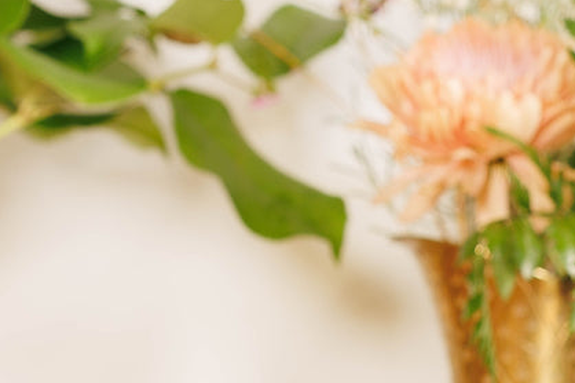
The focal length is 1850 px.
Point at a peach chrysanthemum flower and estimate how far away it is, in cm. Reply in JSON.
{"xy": [478, 106], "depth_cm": 64.2}
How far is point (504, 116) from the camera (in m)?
0.640
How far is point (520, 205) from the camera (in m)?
0.654
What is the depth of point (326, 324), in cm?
83.3
